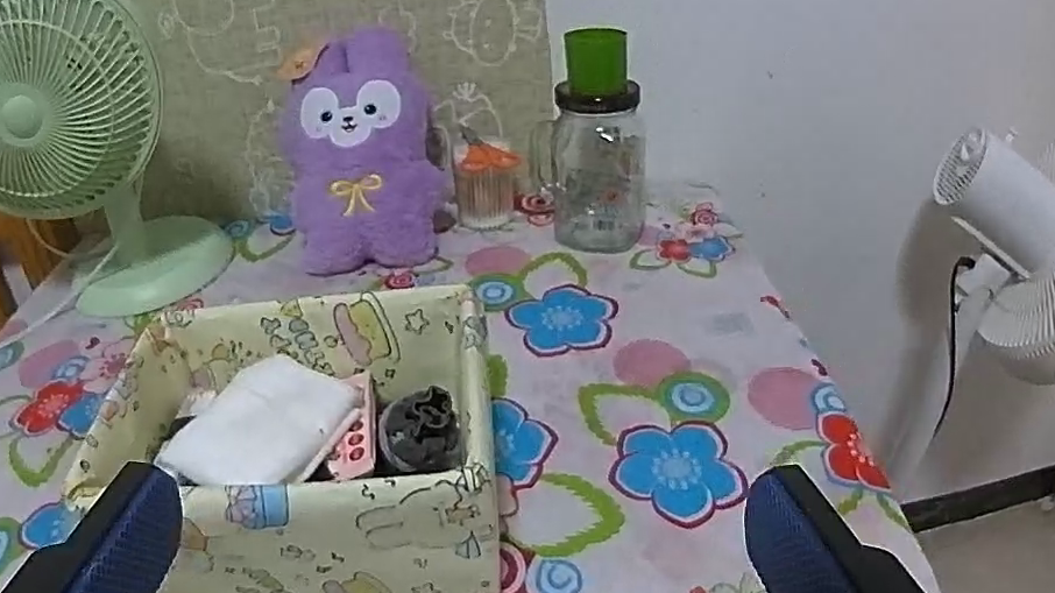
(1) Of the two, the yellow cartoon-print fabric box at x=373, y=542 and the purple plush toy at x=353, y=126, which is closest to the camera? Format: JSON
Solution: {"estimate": "yellow cartoon-print fabric box"}
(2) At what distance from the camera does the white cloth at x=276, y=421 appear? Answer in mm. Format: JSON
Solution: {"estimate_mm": 339}
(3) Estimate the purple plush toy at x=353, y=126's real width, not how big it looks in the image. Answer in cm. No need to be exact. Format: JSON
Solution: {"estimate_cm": 12}
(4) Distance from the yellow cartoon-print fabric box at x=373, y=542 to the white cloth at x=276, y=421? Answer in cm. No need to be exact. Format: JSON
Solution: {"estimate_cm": 8}
